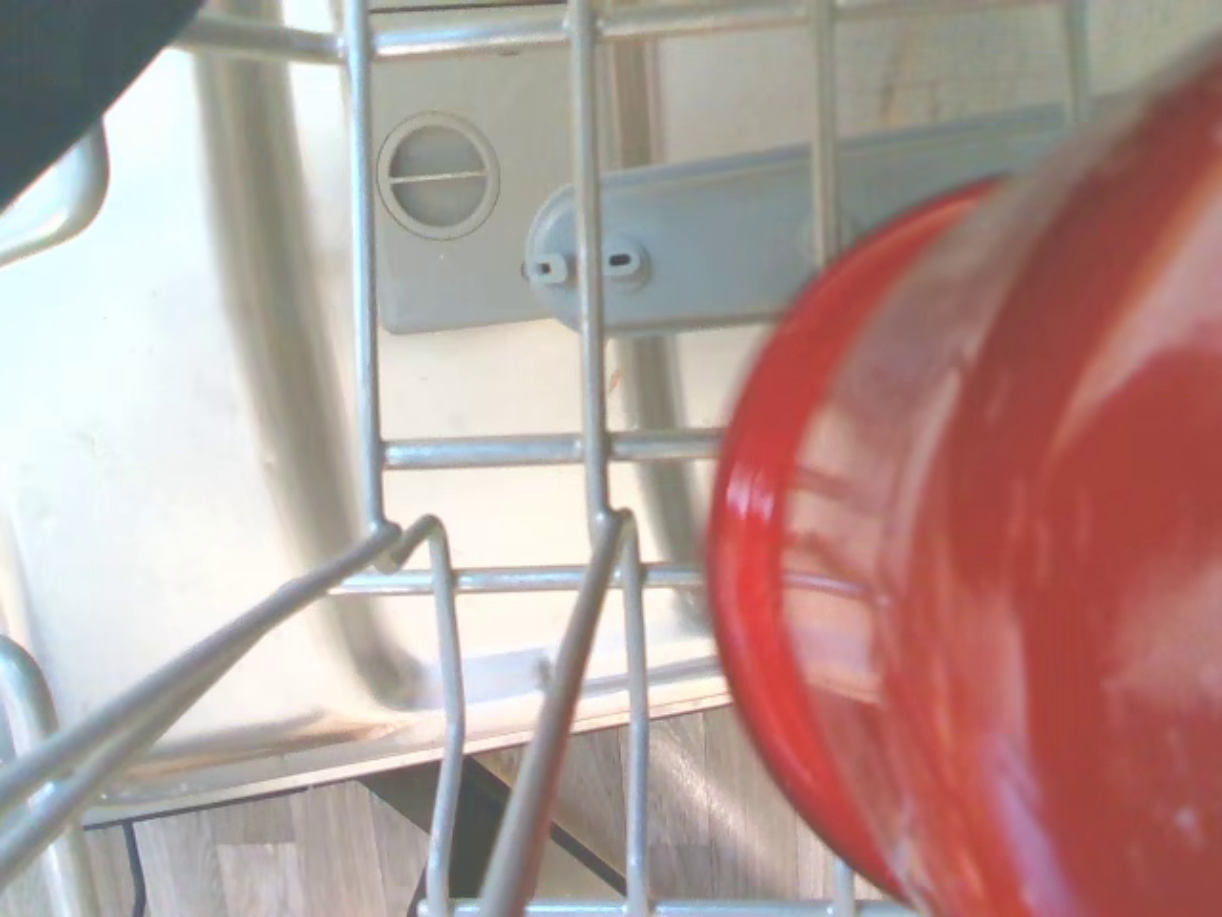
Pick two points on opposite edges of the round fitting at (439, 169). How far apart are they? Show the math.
Physical size ~ 3.8 cm
Endpoints: (439, 113), (439, 239)
Apparent size = 239 - 113 = 126 px
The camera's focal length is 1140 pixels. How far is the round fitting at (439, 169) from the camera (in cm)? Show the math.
Distance = focal length * physical size / apparent size = 1140 * 3.8 / 126 = 34.4 cm
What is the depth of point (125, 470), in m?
0.379
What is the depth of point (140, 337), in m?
0.366
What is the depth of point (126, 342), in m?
0.367
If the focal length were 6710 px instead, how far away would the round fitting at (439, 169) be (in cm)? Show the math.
Distance = focal length * physical size / apparent size = 6710 * 3.8 / 126 = 202.4 cm
